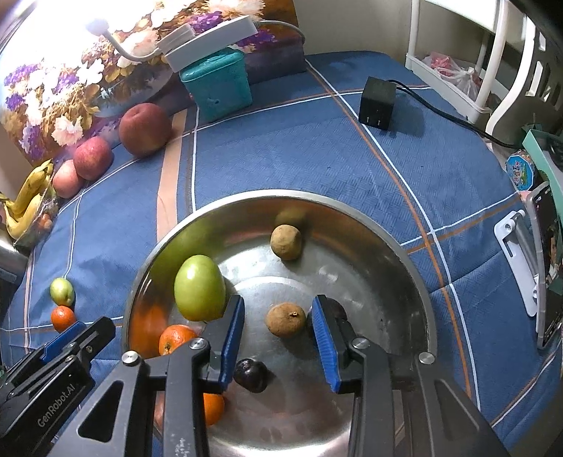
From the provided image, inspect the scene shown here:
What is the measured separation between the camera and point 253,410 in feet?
0.43

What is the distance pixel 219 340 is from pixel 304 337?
0.307ft

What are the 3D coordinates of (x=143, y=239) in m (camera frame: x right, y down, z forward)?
(-0.143, 0.010, 0.204)

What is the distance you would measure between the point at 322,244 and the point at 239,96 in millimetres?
223

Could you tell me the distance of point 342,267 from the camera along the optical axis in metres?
0.17

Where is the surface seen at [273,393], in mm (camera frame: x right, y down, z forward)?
(-5, 122, 135)

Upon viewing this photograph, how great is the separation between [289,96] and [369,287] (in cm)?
26.4

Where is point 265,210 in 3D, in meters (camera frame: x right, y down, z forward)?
(-0.012, -0.014, 0.174)

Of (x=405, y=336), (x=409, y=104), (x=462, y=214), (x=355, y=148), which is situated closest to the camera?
(x=405, y=336)

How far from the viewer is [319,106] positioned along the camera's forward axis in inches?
10.11

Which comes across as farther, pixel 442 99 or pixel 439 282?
pixel 442 99

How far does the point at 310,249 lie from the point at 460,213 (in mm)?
155

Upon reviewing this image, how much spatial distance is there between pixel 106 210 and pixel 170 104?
0.647 ft

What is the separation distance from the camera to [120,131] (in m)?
0.23

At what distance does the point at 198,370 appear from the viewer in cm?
6.1

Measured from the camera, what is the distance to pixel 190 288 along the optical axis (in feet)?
0.48

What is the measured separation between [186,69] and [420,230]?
0.31 metres

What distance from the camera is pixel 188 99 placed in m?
0.30

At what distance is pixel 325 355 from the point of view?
78mm

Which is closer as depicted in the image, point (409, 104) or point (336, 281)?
point (336, 281)

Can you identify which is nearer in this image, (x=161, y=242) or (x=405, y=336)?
(x=405, y=336)

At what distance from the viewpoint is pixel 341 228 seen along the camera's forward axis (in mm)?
160

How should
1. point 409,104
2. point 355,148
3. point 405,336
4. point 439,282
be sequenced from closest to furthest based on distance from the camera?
point 405,336
point 439,282
point 355,148
point 409,104
